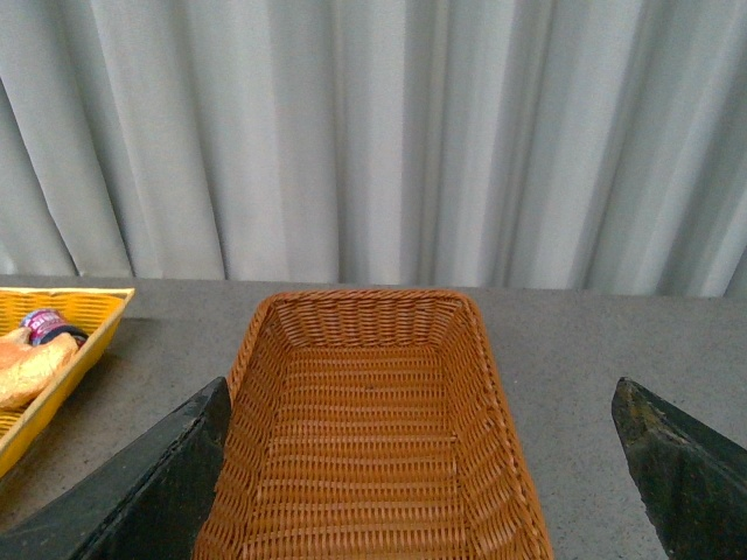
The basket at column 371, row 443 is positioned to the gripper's left.
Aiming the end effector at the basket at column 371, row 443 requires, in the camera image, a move down.
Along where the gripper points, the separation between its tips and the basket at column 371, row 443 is 9 inches.
